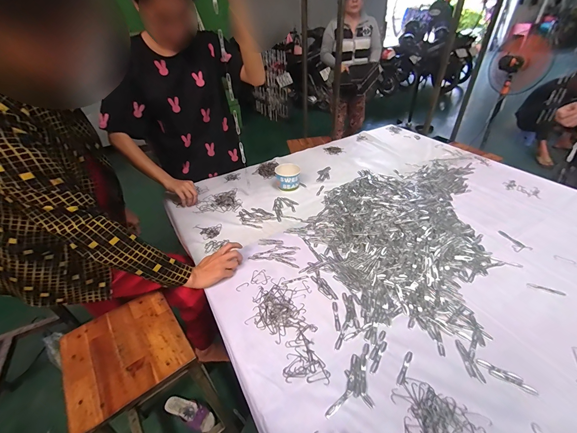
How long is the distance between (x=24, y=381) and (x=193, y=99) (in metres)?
1.49

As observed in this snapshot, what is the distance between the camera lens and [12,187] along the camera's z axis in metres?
0.49

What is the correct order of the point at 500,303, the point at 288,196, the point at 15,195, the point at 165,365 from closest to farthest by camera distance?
the point at 15,195 → the point at 500,303 → the point at 165,365 → the point at 288,196

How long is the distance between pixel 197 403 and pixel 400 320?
1006mm

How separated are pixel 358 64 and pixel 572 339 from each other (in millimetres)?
2314

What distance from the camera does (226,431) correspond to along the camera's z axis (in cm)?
103.7

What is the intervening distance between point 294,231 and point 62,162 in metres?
0.58

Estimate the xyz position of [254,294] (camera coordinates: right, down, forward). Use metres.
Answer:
(-0.080, 0.186, 0.648)

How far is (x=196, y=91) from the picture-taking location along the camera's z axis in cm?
96.0

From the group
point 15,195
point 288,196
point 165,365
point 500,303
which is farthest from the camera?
point 288,196

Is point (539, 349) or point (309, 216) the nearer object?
point (539, 349)

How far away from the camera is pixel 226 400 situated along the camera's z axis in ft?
3.74

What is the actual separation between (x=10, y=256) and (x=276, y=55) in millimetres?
1596

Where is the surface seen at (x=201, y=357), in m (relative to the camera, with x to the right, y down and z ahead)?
(-0.332, 0.539, 1.039)

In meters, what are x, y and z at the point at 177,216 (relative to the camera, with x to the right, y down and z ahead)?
(-0.376, 0.001, 0.925)

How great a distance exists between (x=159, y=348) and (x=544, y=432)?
2.612 feet

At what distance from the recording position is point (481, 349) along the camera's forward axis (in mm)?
522

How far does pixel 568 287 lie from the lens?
62.4 centimetres

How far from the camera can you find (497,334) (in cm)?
54.6

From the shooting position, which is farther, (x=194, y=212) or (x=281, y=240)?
(x=194, y=212)

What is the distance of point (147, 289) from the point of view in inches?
32.93

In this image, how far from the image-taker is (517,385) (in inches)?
18.49
